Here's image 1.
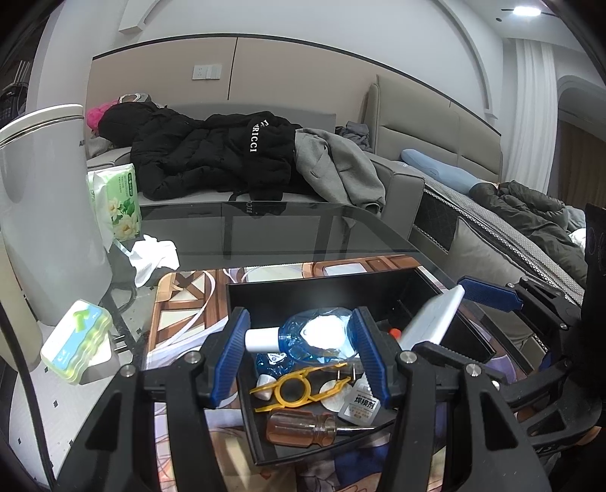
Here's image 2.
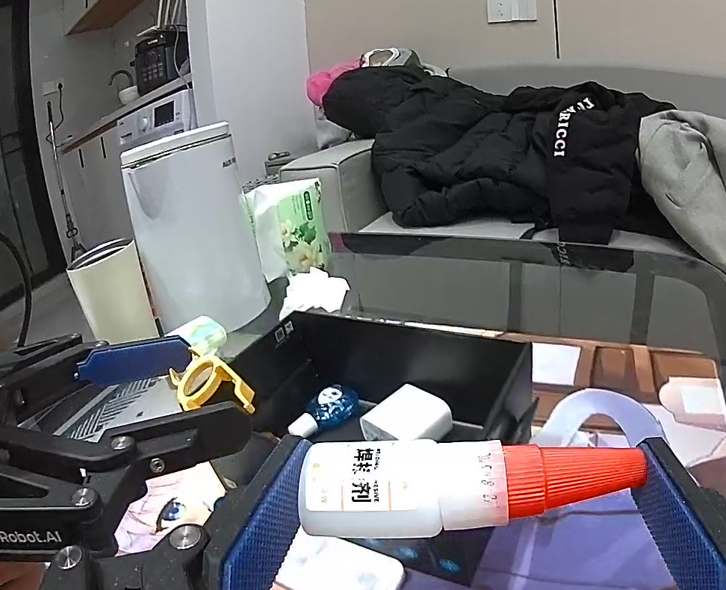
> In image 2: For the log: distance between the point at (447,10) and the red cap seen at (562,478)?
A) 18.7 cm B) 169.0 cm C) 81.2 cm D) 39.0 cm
B) 169.0 cm
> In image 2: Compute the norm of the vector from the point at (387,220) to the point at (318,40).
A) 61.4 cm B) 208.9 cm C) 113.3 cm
C) 113.3 cm
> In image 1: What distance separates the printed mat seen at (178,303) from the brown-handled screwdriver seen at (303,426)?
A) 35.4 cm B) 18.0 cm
B) 18.0 cm
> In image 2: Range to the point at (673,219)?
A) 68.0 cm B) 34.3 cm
A) 68.0 cm
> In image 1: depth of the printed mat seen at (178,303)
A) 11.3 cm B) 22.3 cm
B) 22.3 cm
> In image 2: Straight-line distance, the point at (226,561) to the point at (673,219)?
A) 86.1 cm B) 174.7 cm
A) 86.1 cm
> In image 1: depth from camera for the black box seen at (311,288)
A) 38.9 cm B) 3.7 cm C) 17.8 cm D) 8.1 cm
C) 17.8 cm
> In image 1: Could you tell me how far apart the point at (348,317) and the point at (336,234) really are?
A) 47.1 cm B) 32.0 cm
B) 32.0 cm
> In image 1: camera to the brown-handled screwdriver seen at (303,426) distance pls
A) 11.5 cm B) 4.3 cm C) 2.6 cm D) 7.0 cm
A) 11.5 cm
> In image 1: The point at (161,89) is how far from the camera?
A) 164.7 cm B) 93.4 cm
B) 93.4 cm
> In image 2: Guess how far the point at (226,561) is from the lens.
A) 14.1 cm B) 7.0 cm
B) 7.0 cm
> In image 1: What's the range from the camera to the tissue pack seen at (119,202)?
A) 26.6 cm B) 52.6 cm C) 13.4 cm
A) 26.6 cm
